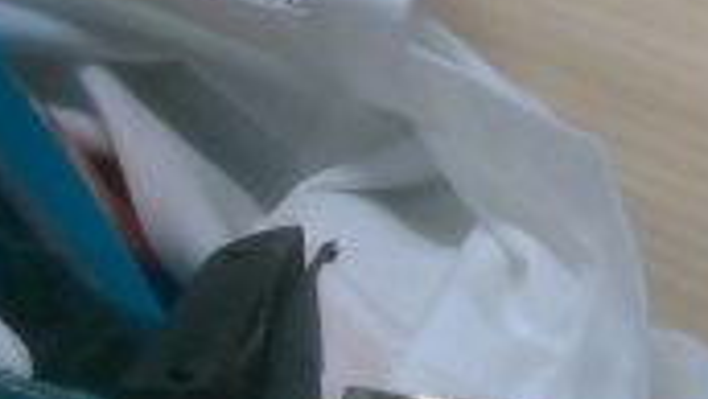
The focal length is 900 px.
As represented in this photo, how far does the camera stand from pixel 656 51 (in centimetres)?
27.8

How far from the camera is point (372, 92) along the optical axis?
0.227 metres

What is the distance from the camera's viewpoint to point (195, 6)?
23.9 centimetres

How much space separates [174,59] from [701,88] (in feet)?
0.507

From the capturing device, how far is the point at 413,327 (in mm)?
210

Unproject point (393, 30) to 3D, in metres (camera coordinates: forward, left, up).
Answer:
(0.217, -0.010, 0.040)

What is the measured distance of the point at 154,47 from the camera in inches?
9.78

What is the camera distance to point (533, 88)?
0.913 feet

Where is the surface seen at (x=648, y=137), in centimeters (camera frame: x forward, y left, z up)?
(25.7, -8.7, 1.8)

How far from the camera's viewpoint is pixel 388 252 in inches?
8.87

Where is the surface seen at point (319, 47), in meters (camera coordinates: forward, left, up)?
(0.229, 0.008, 0.038)

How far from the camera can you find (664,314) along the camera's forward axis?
0.220 meters

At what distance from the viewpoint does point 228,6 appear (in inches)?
9.22
